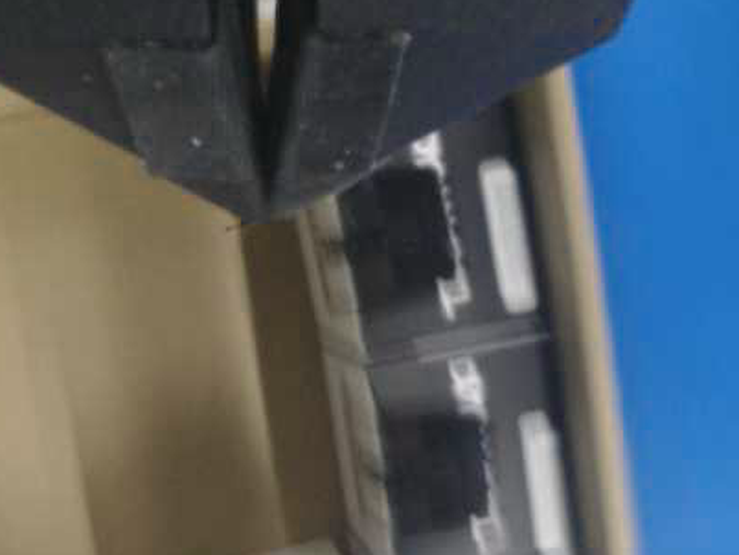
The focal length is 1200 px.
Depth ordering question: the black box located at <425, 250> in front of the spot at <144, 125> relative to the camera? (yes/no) no
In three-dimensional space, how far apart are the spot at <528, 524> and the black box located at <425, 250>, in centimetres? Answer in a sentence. Taking depth into account, the spot at <528, 524> and the black box located at <425, 250> are 7.0 centimeters apart.
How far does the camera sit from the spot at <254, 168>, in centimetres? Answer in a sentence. The camera is separated from the spot at <254, 168> by 13.2 centimeters.
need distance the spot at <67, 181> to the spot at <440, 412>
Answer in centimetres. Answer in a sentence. The straight-line distance between the spot at <67, 181> and the spot at <440, 412> is 11.7 centimeters.
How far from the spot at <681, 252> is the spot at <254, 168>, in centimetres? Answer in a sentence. The 3D distance between the spot at <254, 168> and the spot at <681, 252> comes to 24.2 centimeters.
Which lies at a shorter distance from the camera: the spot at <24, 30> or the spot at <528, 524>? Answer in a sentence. Of the spot at <24, 30> and the spot at <528, 524>, the one in front from the camera's view is the spot at <24, 30>.
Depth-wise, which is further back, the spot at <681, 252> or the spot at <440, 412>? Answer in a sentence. Comparing the spot at <440, 412> and the spot at <681, 252>, the more distant object is the spot at <681, 252>.
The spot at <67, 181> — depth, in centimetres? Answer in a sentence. Looking through the camera, the spot at <67, 181> is about 31.6 centimeters away.
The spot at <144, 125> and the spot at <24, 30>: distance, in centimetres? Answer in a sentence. The straight-line distance between the spot at <144, 125> and the spot at <24, 30> is 2.5 centimeters.
